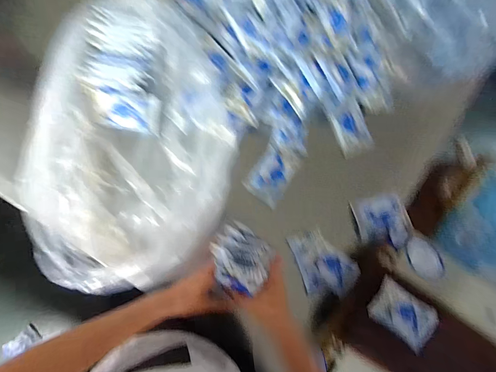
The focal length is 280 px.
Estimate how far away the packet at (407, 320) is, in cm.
62.0
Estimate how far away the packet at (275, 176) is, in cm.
68.3
